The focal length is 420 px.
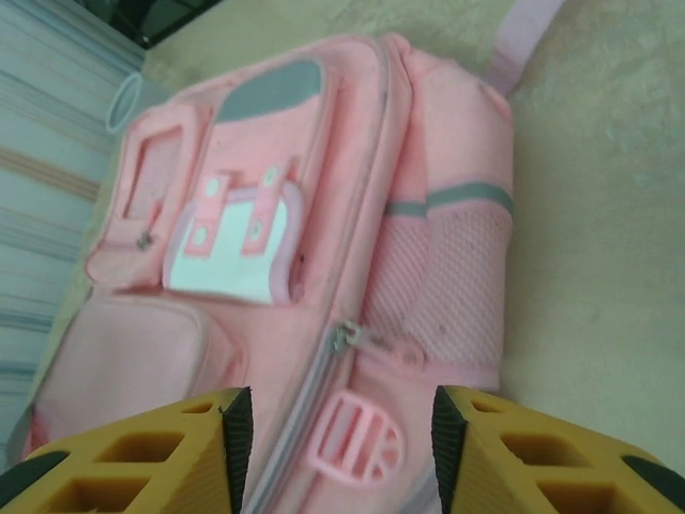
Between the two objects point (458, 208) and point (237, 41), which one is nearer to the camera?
point (458, 208)

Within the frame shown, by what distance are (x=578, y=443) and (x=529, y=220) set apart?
6.71 inches

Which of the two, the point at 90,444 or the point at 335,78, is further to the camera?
the point at 335,78

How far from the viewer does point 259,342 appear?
0.22 m

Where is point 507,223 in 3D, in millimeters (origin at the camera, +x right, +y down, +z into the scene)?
(72, -14, 185)

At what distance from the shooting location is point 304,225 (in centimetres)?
21.4

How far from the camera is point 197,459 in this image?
2.45 inches

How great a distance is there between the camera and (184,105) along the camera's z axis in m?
0.33

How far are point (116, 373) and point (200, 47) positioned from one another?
1.483 ft

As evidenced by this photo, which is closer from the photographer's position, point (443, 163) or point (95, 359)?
point (443, 163)

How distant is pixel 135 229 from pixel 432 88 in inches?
9.95

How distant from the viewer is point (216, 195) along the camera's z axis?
26.3cm

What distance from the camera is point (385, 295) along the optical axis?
0.20 m

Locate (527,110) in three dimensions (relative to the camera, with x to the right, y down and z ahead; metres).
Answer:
(0.105, -0.083, 0.238)

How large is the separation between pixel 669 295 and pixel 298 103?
207 millimetres

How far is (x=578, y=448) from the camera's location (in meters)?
0.07

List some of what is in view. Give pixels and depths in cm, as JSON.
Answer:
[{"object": "zip slider", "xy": [343, 337], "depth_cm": 18.9}]

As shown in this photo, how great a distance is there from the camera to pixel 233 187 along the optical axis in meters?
0.26
